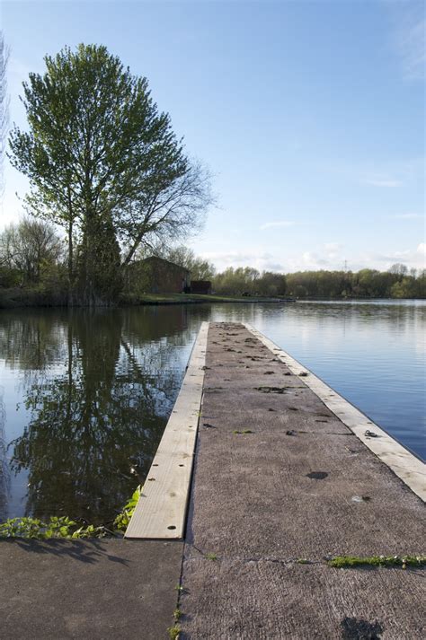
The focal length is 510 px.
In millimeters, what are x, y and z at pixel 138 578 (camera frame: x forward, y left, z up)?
(2410, 347, -1213)

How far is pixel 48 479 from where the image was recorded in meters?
4.39

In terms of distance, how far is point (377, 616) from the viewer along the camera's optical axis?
2.15 meters

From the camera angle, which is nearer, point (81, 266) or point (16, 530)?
point (16, 530)

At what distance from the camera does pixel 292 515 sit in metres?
3.06

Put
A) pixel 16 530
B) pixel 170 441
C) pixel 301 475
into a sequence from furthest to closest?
1. pixel 170 441
2. pixel 301 475
3. pixel 16 530

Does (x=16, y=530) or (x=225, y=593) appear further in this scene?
(x=16, y=530)

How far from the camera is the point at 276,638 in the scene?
2000 mm

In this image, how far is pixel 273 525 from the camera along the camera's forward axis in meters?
2.94

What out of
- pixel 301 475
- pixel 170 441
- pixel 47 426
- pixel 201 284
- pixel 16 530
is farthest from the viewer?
pixel 201 284

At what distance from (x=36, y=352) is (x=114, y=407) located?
6534 millimetres

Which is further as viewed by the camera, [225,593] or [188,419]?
[188,419]

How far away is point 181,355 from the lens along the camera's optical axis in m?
12.9

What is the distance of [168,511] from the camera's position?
3168mm

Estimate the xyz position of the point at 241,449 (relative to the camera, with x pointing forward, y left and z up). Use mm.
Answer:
(4457, -245, -1121)

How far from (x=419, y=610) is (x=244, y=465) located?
1.95 metres

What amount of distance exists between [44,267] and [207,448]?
3150 centimetres

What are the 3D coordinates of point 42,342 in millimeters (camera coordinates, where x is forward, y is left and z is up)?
(14906, 4934, -651)

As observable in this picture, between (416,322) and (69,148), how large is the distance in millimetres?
21665

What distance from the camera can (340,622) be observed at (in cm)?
210

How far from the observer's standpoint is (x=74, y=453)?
514 cm

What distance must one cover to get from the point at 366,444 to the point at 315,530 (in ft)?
6.20

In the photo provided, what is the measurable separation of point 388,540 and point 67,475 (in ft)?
9.26
